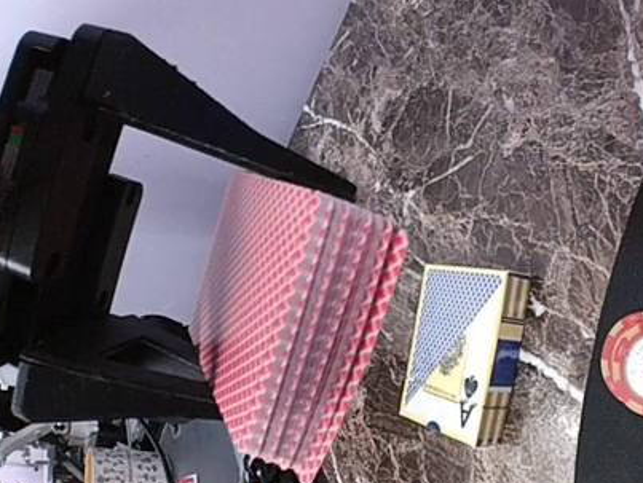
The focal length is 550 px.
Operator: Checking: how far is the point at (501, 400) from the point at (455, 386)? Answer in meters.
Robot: Approx. 0.026 m.
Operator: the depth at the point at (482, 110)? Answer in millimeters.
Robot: Approx. 321 mm.
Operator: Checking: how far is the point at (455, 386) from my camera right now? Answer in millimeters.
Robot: Approx. 271 mm.
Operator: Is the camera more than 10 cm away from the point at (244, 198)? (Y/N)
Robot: Y.
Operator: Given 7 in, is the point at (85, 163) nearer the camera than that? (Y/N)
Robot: Y.
